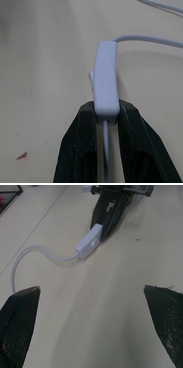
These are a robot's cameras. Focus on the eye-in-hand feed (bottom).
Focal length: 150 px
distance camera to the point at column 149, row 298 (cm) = 9.8
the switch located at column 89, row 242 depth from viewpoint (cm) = 23.7
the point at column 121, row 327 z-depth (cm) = 17.9
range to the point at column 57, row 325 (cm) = 20.5
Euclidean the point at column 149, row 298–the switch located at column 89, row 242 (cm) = 15.9
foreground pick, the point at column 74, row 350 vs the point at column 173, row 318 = point at column 173, row 318
